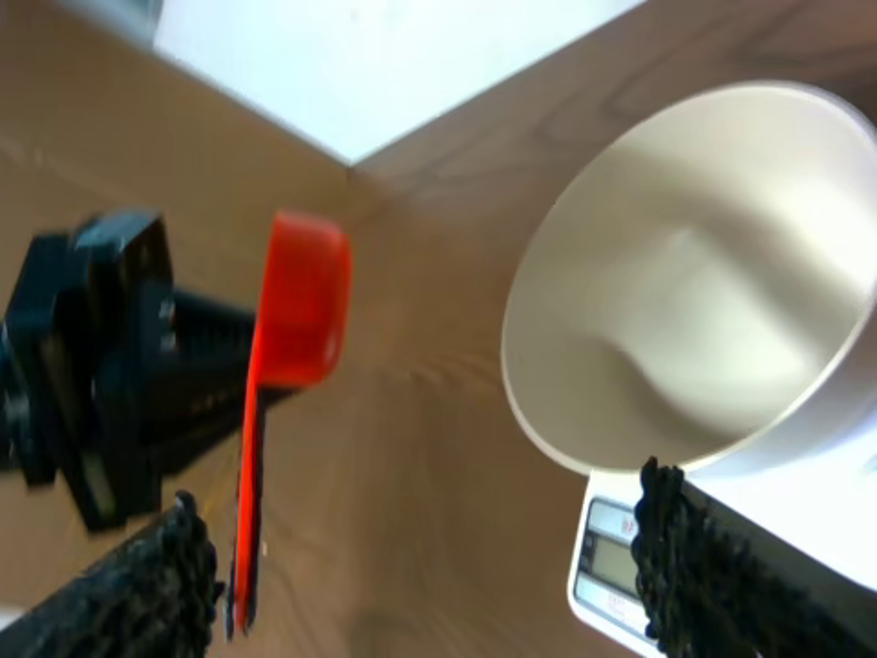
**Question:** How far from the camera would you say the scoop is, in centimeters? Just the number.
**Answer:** 18.7

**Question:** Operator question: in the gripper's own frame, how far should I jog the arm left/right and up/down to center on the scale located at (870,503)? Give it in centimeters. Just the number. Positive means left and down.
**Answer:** [-16.9, 7.6]

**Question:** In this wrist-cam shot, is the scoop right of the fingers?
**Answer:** no

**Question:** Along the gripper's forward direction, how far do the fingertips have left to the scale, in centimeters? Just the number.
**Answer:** 9.7

